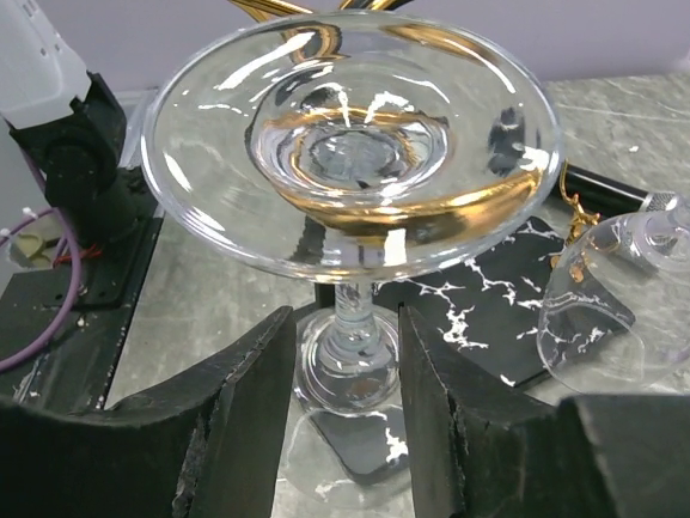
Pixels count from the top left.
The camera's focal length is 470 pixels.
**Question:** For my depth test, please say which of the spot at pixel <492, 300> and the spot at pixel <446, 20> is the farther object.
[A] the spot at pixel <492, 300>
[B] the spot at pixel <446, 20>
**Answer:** B

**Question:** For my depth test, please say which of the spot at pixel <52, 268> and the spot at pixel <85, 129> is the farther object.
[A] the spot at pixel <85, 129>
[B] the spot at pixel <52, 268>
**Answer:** B

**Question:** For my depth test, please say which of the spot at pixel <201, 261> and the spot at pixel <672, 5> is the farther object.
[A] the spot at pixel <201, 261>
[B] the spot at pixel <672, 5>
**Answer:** B

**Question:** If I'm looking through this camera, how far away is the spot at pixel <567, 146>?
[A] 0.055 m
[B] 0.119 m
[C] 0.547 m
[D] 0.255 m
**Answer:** C

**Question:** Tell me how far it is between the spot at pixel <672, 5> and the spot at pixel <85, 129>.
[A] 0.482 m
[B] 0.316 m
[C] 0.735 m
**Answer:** C

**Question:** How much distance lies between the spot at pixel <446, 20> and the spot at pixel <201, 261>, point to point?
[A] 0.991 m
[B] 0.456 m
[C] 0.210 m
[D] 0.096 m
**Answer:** B

